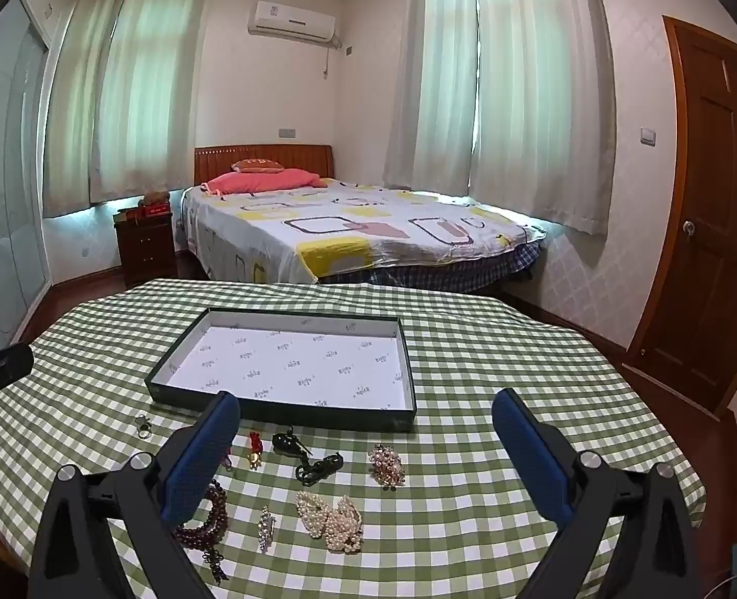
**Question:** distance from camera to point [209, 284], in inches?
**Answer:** 28

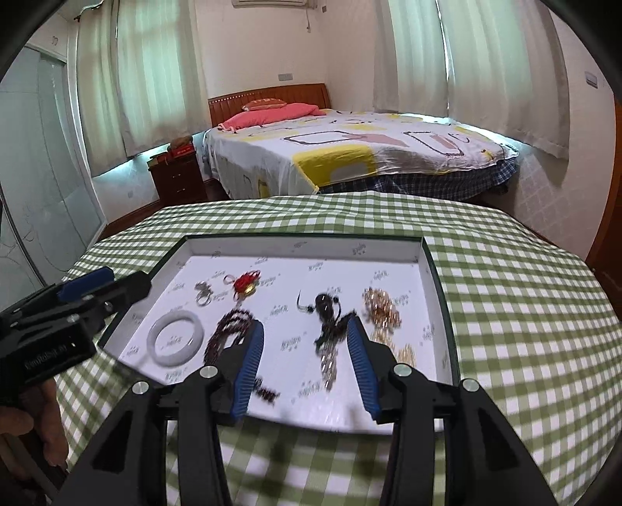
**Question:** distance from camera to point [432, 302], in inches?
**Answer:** 8

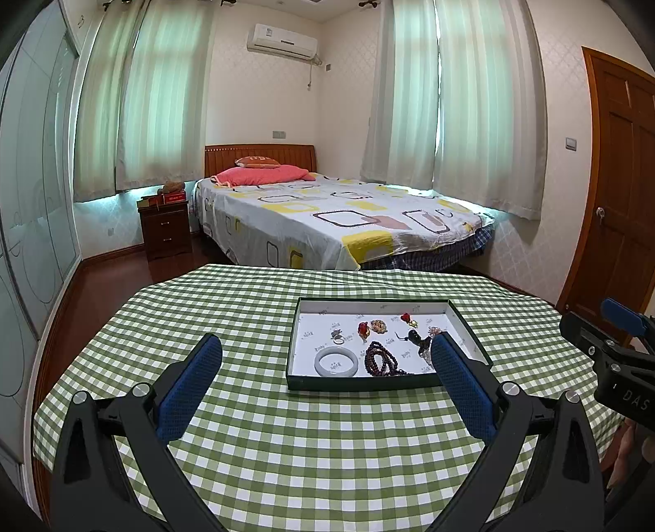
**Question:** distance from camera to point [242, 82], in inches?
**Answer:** 82

